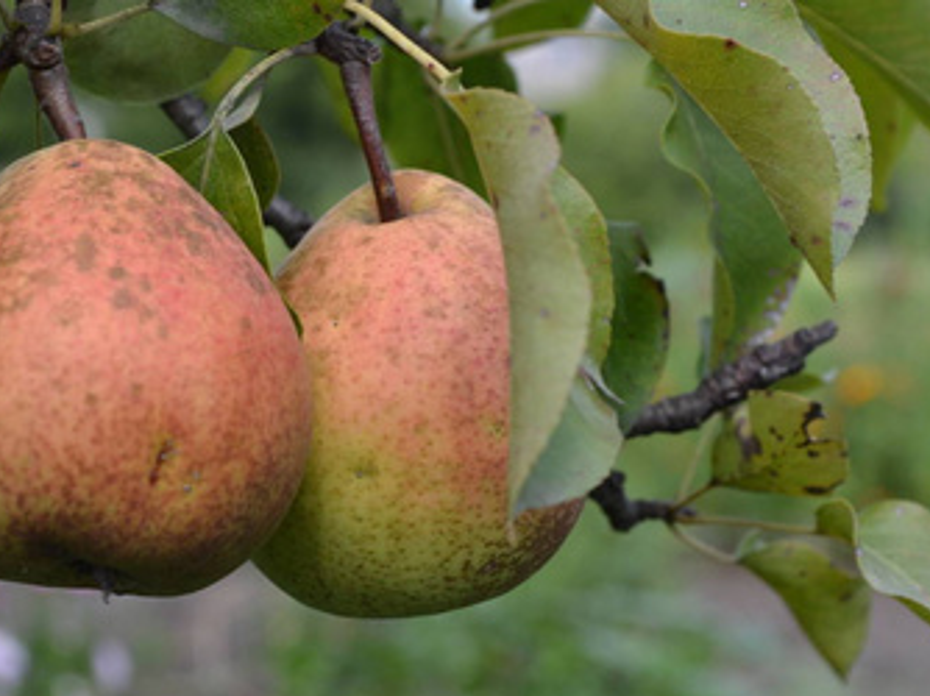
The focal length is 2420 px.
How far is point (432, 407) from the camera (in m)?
0.452
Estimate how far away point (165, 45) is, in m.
0.524
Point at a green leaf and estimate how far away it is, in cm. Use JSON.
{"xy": [530, 263], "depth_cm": 39.5}
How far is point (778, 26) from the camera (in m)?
0.462
